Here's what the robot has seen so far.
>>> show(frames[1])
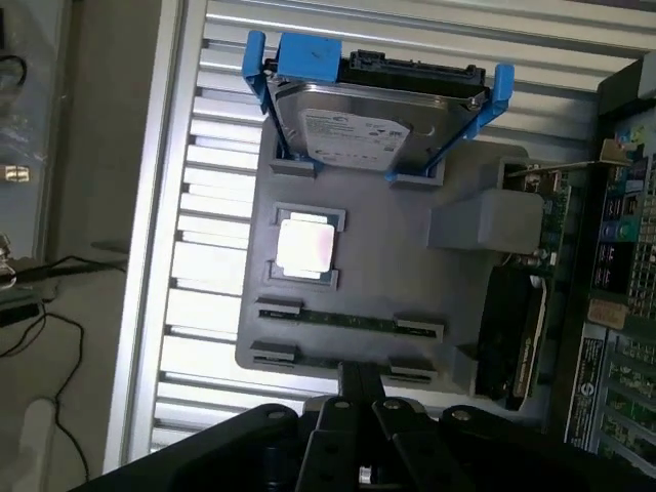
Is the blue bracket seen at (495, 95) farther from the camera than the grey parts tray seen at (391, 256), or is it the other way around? the grey parts tray
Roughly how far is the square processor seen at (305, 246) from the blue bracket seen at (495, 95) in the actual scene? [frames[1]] 179 mm
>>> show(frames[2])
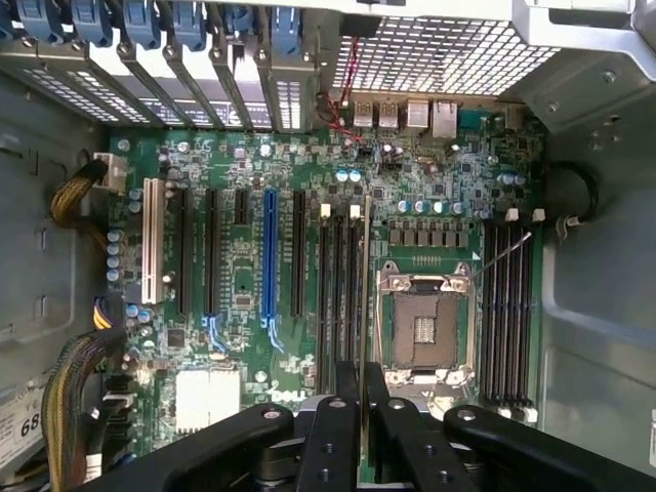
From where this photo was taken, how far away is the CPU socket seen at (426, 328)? 303 mm
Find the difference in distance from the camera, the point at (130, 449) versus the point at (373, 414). 179 mm
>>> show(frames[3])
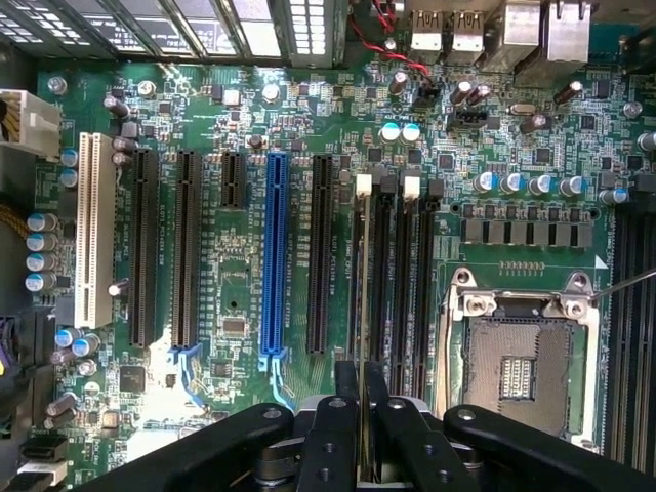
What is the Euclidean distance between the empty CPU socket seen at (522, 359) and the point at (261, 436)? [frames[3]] 145 mm
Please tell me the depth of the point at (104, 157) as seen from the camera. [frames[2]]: 261 mm
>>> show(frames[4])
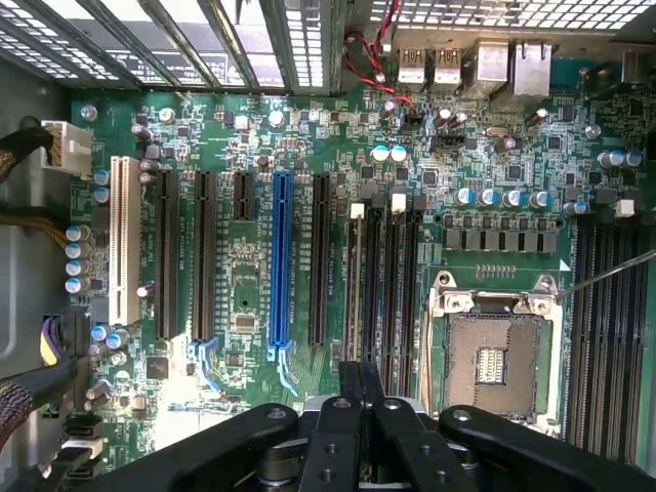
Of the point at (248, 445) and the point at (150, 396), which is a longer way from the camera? the point at (150, 396)
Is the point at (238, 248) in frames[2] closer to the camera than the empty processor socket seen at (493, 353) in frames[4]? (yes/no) no
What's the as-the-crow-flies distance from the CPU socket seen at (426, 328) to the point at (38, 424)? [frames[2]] 255 mm
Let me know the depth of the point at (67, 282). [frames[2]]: 251 mm
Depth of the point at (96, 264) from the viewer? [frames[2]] 281 mm
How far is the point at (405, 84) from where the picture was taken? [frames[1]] 177 mm
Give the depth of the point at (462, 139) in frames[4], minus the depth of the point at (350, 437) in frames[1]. 120 mm
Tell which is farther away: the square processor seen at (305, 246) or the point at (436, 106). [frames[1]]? the square processor seen at (305, 246)
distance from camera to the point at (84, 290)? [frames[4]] 215 mm
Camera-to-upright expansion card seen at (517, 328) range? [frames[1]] 259 mm
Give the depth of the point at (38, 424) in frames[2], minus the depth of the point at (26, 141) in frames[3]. 62 mm
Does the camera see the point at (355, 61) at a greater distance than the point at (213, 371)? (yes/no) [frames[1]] no
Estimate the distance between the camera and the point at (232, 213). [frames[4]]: 218 mm
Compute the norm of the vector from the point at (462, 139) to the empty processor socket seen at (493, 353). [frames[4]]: 116 mm
